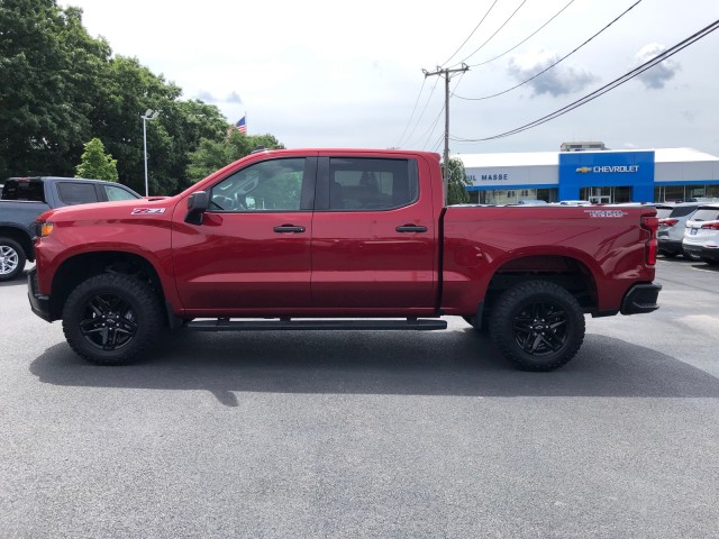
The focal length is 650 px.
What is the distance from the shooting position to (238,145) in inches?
2486

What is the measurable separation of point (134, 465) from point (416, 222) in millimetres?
3156

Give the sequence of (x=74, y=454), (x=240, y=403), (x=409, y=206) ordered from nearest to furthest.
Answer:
(x=74, y=454) → (x=240, y=403) → (x=409, y=206)

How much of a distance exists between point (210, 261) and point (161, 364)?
1172mm

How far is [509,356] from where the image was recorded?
6012mm

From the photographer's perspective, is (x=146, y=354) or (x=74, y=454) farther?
(x=146, y=354)

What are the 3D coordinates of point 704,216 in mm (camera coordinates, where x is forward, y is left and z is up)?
(15828, -8386, 1295)

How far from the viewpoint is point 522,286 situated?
604 cm

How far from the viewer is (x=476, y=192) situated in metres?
56.7

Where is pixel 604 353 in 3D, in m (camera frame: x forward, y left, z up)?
(6.90, -2.60, -0.89)

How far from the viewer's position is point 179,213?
5.89 m

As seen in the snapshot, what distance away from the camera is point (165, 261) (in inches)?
231

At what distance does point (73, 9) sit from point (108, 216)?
42538 mm

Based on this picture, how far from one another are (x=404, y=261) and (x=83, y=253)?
293cm

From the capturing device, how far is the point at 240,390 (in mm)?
5398

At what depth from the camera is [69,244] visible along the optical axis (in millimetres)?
5898

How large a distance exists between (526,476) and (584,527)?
0.58 m

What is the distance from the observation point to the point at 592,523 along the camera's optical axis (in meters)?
3.24

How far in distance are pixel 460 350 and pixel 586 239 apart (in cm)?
181

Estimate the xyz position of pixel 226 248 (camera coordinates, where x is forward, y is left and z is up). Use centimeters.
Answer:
(584, 119, 19)

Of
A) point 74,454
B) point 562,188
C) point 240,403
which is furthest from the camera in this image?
point 562,188

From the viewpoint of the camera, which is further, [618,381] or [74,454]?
[618,381]

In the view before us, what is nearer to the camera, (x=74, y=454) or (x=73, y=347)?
(x=74, y=454)
